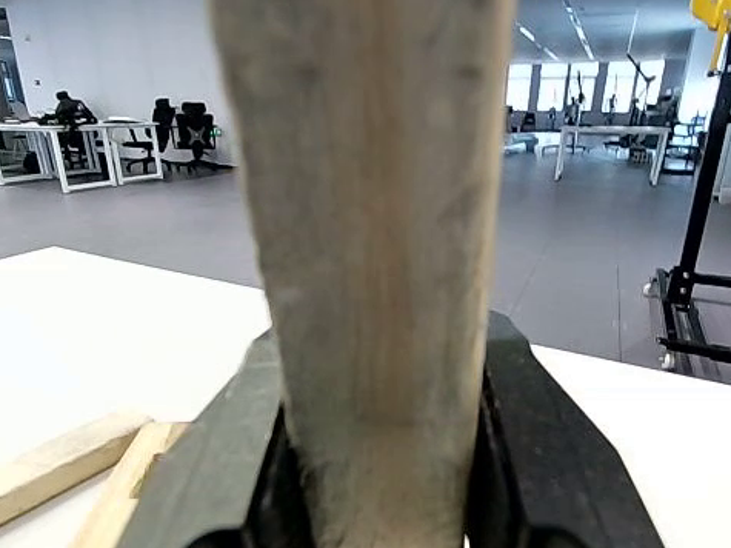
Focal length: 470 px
Operator: Report the depth value at the surface at x=288, y=505. Answer in meters.
Robot: 0.06
Operator: Find the distance between the surface at x=511, y=385 and the camera. Answer in meters.
Robot: 0.06
Operator: What is the distance between the camera and the surface at x=504, y=384 in meters?
Robot: 0.06
Operator: At what distance from the camera does the surface at x=357, y=485 appear in meters?
Robot: 0.06
Operator: So is the surface at x=377, y=481 further from the camera than 0.11 metres, would you say? Reply YES or NO.
Robot: NO.
